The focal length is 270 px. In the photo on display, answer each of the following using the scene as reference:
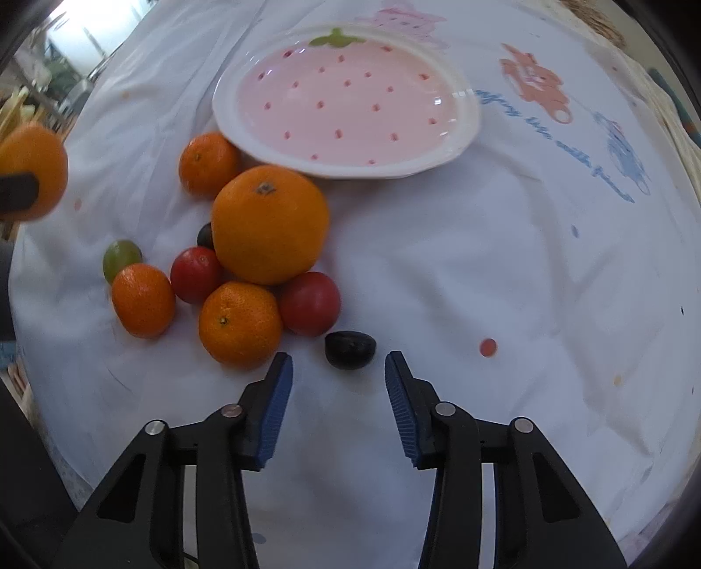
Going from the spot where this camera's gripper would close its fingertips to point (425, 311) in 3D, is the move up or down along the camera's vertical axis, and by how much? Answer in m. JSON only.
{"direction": "up", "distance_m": 0.025}

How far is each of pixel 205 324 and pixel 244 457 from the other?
7.6cm

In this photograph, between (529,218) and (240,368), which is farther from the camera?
(529,218)

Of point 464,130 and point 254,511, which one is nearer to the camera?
point 254,511

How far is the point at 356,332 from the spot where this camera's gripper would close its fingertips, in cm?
1.8

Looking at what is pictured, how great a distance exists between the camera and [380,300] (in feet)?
0.47

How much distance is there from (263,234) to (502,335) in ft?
0.46

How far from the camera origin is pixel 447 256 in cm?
14.5

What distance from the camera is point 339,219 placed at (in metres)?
0.15

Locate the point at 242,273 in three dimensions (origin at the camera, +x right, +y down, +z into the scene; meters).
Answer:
(-0.048, -0.009, 0.126)

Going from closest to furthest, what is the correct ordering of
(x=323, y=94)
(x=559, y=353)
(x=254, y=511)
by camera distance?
(x=254, y=511)
(x=559, y=353)
(x=323, y=94)

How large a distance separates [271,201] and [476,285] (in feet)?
0.39

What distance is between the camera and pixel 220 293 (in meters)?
0.12

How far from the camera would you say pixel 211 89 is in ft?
0.52

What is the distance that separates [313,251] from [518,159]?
0.17 m

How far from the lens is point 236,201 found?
0.11 meters

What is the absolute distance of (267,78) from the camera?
0.17m

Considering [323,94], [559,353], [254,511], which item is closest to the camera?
[254,511]

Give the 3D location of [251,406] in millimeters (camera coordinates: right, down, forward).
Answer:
(-29, 38, 79)

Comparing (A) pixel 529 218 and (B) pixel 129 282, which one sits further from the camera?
(A) pixel 529 218

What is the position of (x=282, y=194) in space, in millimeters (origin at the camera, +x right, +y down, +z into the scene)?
(-26, -43, 115)

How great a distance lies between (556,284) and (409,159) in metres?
0.13

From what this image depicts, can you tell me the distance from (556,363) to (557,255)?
75mm

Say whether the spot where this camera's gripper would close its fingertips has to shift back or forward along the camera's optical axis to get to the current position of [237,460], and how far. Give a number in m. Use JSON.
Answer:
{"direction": "back", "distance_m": 0.069}

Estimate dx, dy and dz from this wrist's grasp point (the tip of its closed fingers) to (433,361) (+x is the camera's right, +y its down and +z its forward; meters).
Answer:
(0.048, 0.001, 0.004)

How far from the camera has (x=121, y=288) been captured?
110mm

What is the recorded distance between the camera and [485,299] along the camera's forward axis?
0.14 meters
